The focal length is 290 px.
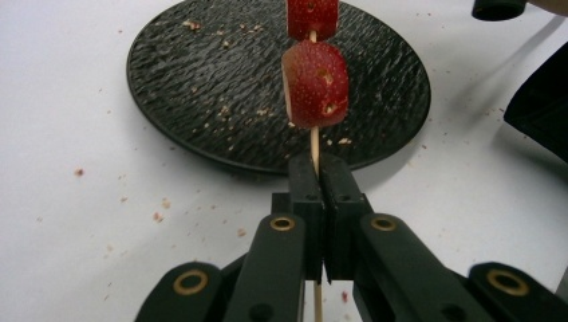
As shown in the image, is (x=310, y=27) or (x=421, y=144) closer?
(x=310, y=27)

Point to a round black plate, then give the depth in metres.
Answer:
(201,101), 0.184 metres

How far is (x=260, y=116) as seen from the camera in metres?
0.186

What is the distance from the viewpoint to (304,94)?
0.264 feet

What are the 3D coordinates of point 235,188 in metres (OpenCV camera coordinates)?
(-0.028, 0.015, 0.164)

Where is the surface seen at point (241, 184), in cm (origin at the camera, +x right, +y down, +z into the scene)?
(-2.4, 1.3, 16.6)

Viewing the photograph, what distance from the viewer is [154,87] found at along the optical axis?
0.584ft

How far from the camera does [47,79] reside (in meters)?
0.200

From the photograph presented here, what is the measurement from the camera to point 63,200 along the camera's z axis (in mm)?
149

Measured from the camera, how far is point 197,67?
205mm

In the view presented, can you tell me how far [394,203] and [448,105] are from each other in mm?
112

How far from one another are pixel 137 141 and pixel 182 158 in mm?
32

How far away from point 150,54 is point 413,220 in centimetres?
19.8

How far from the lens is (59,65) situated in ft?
0.692

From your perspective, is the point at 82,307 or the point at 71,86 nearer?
the point at 82,307

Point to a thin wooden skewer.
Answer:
[315, 144]

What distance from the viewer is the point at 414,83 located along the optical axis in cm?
20.7

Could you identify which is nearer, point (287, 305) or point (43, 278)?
point (287, 305)

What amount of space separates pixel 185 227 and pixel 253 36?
0.546ft
